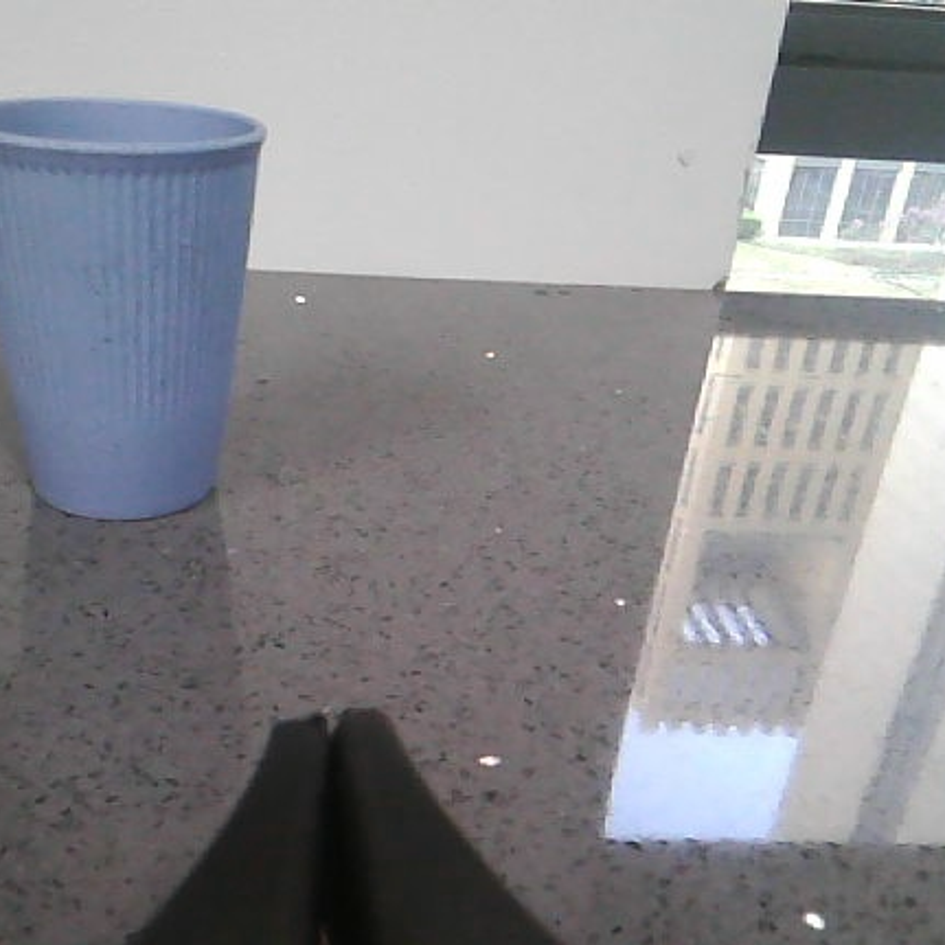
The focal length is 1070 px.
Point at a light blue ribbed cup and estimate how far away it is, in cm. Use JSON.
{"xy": [110, 297], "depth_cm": 27.4}
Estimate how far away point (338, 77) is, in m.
0.519
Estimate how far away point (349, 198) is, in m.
0.547
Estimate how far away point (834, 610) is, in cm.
29.5
